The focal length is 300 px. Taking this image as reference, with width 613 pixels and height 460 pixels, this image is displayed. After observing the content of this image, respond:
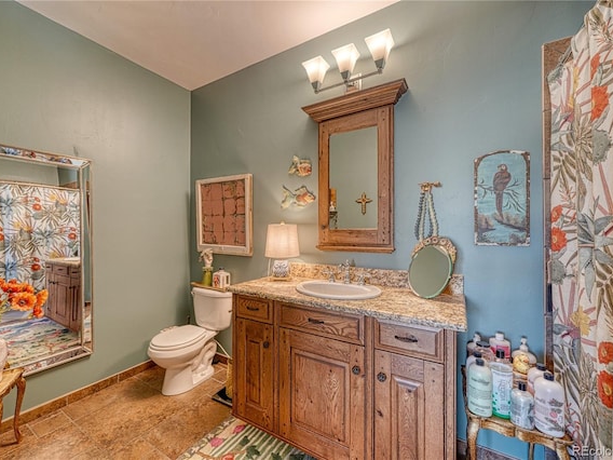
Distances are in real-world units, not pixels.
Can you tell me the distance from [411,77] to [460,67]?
264 millimetres

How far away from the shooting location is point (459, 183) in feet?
5.65

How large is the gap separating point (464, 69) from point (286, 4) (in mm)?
1173

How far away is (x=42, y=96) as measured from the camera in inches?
77.1

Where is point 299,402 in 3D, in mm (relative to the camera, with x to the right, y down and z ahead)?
(-41, 941, 1618)

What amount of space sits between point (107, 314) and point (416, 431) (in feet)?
7.51

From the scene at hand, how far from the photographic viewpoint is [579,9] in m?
1.48

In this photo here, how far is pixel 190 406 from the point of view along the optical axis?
209 centimetres

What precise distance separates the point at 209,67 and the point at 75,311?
2.23 meters

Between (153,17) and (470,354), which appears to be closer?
(470,354)

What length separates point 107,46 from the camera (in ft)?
7.46

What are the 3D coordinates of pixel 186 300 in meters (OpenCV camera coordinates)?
(-1.20, 0.70, 2.90)

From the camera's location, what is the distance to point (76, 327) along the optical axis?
212 cm

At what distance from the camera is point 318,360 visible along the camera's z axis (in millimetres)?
1566

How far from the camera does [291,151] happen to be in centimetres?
229

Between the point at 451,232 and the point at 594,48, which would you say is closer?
the point at 594,48

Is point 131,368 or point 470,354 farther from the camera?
point 131,368

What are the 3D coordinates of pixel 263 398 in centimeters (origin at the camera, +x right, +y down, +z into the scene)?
(-25, 99, 173)

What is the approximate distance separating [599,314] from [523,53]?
133 centimetres

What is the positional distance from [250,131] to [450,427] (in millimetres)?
2353

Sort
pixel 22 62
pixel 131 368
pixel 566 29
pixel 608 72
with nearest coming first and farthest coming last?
pixel 608 72, pixel 566 29, pixel 22 62, pixel 131 368

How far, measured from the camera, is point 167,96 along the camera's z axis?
273 centimetres

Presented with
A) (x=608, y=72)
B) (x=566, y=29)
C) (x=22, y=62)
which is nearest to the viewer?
(x=608, y=72)
